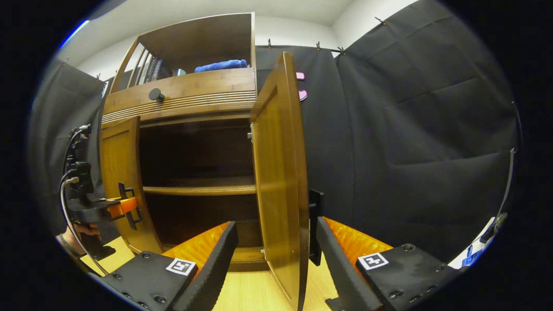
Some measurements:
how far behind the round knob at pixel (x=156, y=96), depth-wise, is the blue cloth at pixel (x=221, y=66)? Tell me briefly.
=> Something like 0.092 meters.
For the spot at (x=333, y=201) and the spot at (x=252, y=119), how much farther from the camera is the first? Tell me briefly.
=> Around 0.617 meters, I think.
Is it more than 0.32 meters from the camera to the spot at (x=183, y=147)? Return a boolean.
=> True
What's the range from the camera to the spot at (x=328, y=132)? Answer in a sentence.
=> Its depth is about 1.024 meters.
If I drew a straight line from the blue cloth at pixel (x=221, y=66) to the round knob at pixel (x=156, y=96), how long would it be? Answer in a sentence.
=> That's roughly 0.228 meters.
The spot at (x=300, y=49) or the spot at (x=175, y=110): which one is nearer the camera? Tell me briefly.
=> The spot at (x=175, y=110), it seems.
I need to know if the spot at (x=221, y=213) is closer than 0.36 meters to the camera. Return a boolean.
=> False
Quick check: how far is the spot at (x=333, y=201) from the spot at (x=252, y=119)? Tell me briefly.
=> 0.875 meters or so.
